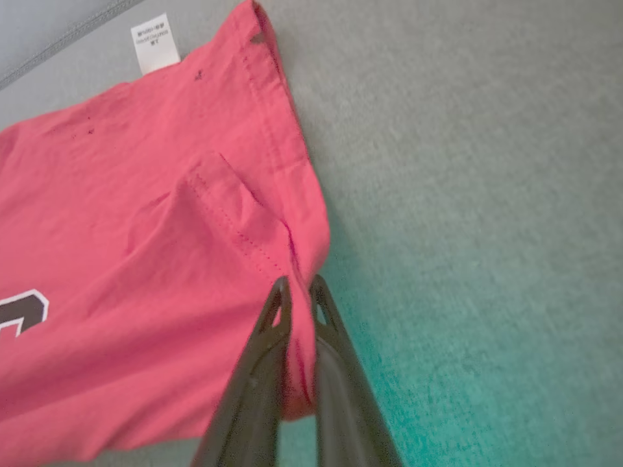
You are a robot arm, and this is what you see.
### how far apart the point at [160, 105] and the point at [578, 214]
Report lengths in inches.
approximately 8.4 in

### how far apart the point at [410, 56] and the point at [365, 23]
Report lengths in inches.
approximately 1.6 in

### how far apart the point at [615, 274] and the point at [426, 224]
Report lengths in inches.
approximately 2.4 in

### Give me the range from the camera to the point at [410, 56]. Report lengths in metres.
approximately 0.165 m

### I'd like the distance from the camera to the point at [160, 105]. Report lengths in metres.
approximately 0.197 m

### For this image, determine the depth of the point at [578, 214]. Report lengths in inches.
approximately 4.4 in

